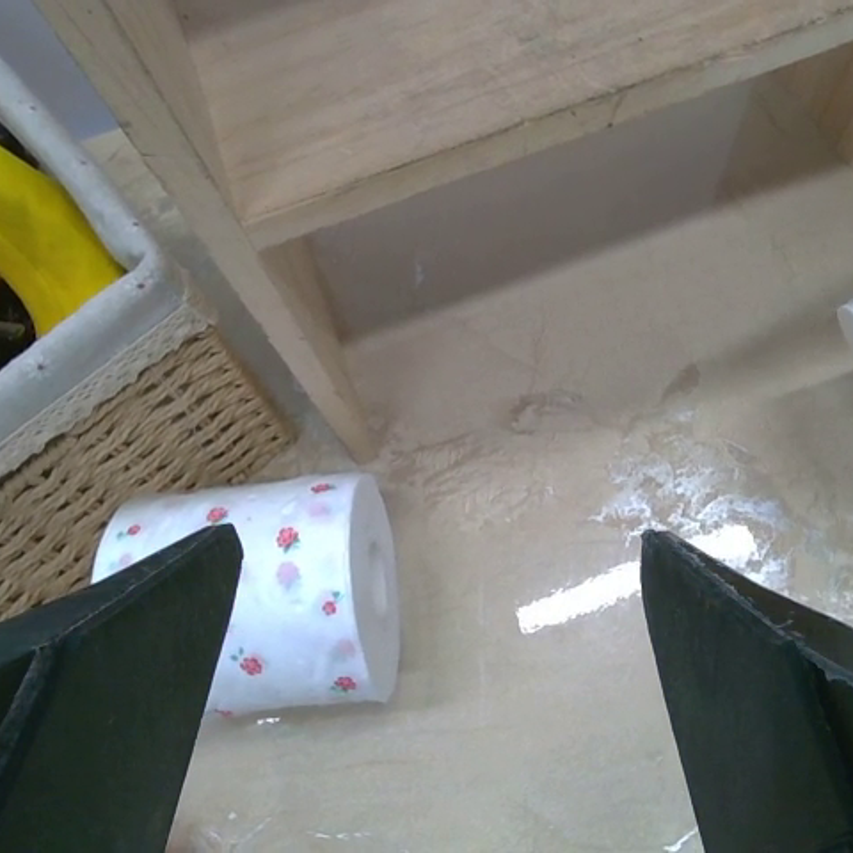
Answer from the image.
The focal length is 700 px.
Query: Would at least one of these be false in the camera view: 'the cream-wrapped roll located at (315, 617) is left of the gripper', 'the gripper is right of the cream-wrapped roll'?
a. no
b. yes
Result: a.
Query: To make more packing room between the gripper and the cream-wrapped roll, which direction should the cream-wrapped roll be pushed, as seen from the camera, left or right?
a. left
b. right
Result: a.
